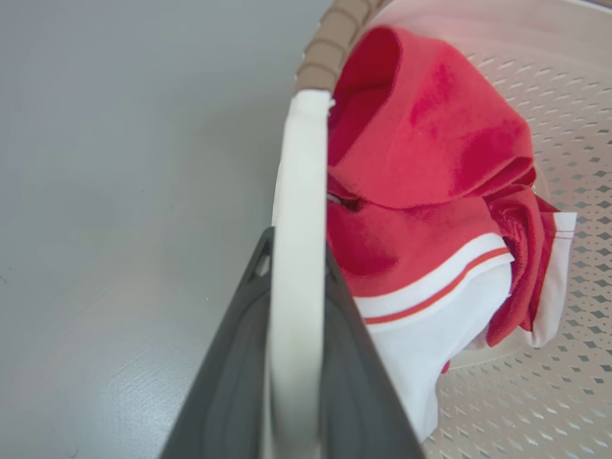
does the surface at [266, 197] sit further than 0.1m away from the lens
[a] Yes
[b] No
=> a
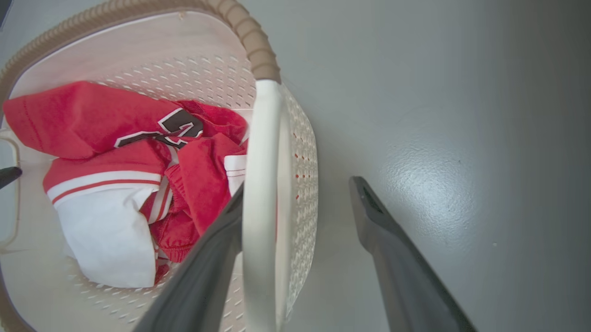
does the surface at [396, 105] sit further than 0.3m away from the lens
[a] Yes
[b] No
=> b
